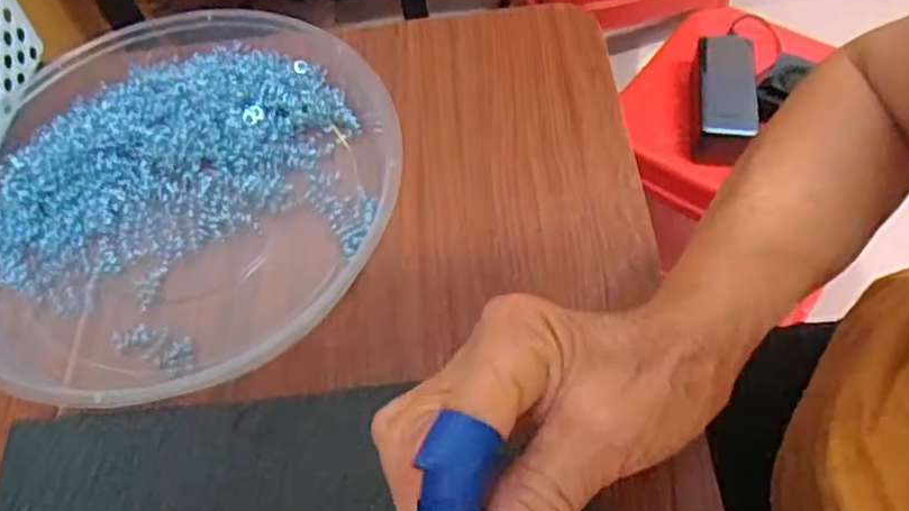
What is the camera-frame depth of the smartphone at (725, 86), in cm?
69.2
